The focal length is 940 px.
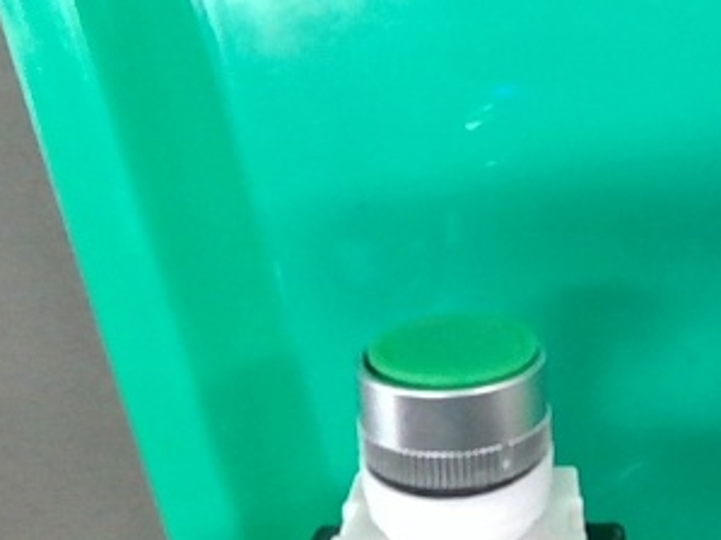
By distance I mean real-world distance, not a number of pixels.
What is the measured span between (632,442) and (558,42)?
8.7cm

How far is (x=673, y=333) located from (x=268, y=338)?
3.33 inches

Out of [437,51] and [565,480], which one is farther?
[437,51]

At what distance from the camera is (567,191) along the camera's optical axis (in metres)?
0.188

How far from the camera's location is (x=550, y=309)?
194 mm

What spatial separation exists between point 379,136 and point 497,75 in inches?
1.06

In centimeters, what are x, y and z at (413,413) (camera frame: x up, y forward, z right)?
(-2.0, 12.9, 0.7)

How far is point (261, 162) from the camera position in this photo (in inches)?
7.77

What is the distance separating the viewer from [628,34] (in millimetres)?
178

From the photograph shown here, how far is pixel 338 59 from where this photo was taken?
190 millimetres

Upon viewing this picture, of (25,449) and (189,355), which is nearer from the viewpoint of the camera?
(189,355)

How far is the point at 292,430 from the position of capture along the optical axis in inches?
7.94

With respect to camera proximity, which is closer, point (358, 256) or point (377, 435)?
point (377, 435)

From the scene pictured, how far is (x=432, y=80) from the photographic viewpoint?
0.615 ft

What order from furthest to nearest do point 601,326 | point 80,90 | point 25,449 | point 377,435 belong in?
point 25,449
point 601,326
point 80,90
point 377,435

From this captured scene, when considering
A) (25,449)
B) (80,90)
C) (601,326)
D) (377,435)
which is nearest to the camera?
(377,435)

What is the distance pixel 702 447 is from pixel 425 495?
3.58 inches

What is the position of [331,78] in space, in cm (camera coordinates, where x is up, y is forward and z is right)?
(3.8, 19.1, -0.5)

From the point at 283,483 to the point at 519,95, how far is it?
0.092 m

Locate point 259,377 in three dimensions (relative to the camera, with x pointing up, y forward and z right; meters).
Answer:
(-0.022, 0.196, -0.020)

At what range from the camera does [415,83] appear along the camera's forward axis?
188 millimetres

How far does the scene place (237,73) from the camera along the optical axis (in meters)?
0.194

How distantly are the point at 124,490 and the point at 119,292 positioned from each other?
6.4cm
